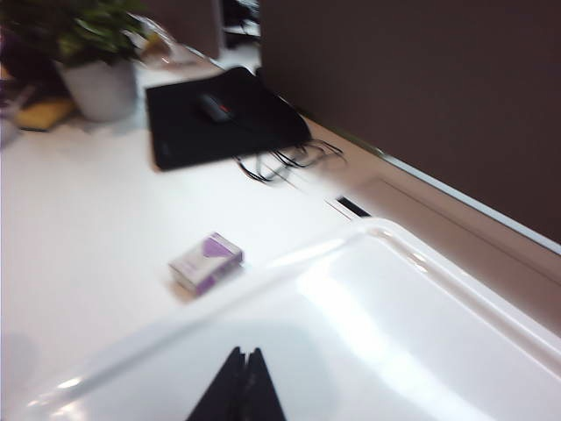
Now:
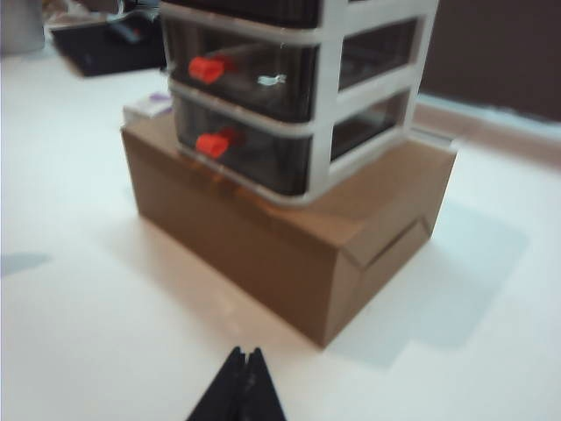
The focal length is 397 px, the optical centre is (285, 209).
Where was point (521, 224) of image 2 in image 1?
out of view
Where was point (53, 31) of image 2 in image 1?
[146, 89]
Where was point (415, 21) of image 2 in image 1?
out of view
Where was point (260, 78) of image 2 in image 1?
out of view
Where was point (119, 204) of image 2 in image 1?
out of view
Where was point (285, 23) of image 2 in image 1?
out of view
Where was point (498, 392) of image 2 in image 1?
out of view
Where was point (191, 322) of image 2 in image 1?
out of view
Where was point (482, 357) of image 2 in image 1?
out of view
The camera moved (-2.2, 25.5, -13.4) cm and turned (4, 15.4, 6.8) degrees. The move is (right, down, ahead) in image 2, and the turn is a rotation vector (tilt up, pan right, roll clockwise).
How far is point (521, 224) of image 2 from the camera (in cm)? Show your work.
Same point in image 1: out of view, so can't triangulate
Depth by eye ≈ 40.5 cm
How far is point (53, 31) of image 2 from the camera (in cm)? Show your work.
Same point in image 1: (146, 89)
Lens distortion: small
Without the rotation = (146, 89) rotated by (-4, -15.4, -6.8) degrees = (0, 129)
Parallax in y = 129 - 31 = 98 px
Pixels from centre = 129 - 209 = -80 px
Depth = (focal length * move down - pixels from centre * move ahead) / parallax = (397 * 25.5 - (-80) * (-13.4)) / 98 = (10123.5 - 1072) / 98 = 9051.5 / 98 = 92.4 cm
